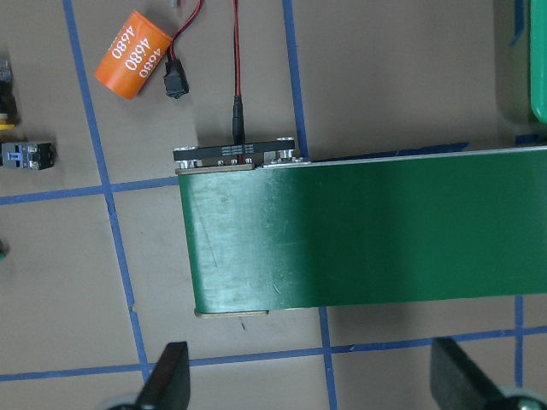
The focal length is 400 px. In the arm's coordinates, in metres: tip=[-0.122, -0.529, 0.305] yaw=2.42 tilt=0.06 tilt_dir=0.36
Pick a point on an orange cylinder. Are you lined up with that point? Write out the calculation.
Orange cylinder: at (138, 49)
Going straight down, the gripper lands at: (296, 223)
Offset right in the image ≈ -0.158 m
Offset up in the image ≈ 0.178 m
Image right, in the arm's axes = (cos(yaw), sin(yaw)) = (cos(2.42), sin(2.42)) = (-0.751, 0.661)
Image up, in the arm's axes = (-sin(yaw), cos(yaw)) = (-0.661, -0.751)
Move = offset right · image right + offset up · image up = -0.158 · (-0.751, 0.661) + 0.178 · (-0.661, -0.751) = (0.001, -0.238) m
Goal = tip + move = (-0.122, -0.529) + (0.001, -0.238) = (-0.121, -0.767) m
Length of the move = √(0.001² + (-0.238)²) = 0.238 m
Lined up (within 0.02 m)? 0.238 ≥ 0.02, so no
